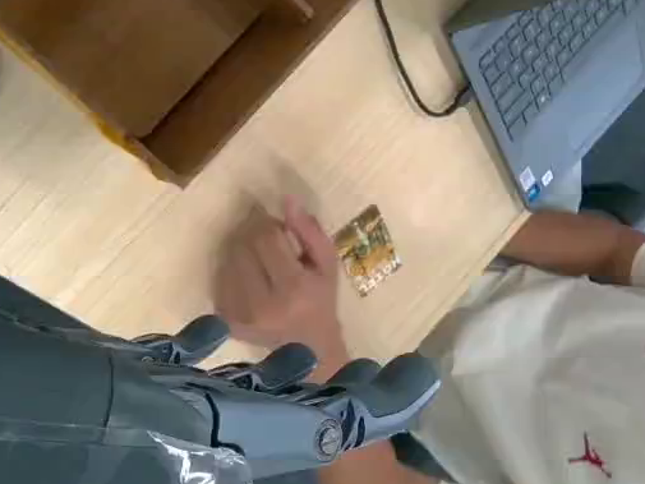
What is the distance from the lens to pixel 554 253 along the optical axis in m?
0.871

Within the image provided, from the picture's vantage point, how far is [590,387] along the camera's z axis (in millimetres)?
728

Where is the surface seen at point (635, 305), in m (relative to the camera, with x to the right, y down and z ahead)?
(0.418, 0.086, 0.775)

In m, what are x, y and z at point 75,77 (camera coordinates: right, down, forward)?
(-0.128, -0.086, 0.276)

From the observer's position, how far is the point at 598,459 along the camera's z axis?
68.6 cm

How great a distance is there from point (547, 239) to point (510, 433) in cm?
29.6

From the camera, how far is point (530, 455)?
2.415ft

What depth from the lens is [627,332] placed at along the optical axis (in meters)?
0.752

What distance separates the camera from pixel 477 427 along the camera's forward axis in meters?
0.809

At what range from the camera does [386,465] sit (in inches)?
24.05

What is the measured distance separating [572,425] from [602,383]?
0.212ft

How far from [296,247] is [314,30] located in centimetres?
21.0

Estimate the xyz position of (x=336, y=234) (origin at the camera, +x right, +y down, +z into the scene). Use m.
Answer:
(0.012, -0.007, 0.526)

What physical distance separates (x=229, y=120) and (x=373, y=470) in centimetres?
46.6

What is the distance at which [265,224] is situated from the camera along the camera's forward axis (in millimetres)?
464

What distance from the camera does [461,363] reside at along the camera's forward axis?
32.50 inches
